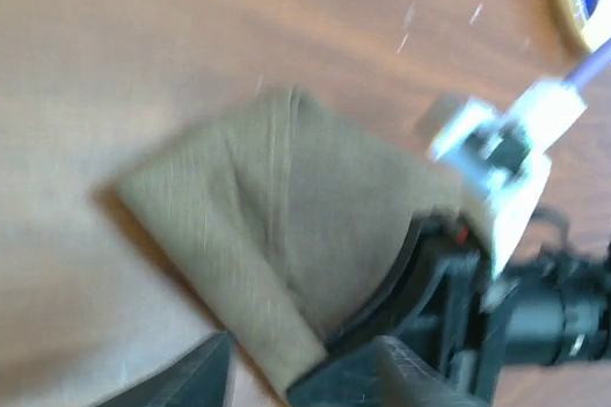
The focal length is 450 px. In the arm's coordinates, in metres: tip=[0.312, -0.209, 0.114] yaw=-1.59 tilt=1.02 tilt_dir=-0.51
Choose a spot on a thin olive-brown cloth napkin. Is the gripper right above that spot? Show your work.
Thin olive-brown cloth napkin: pixel (279, 208)
Where the gripper would land: (185, 320)
Error right in the image ~ 0.054 m
Error up in the image ~ 0.062 m
Image right, in the arm's axes = (cos(yaw), sin(yaw)) = (cos(-1.59), sin(-1.59)) = (-0.019, -1.000)
Image up, in the arm's axes = (-sin(yaw), cos(yaw)) = (1.000, -0.019)
Move = error right * image right + error up * image up = 0.054 * (-0.019, -1.000) + 0.062 * (1.000, -0.019) = (0.061, -0.055) m
Goal = tip + move = (0.312, -0.209) + (0.061, -0.055) = (0.373, -0.264) m
Distance to move = sqrt(0.061**2 + (-0.055)**2) = 0.082 m
Lined up (within 0.02 m)? 0.082 >= 0.02, so no
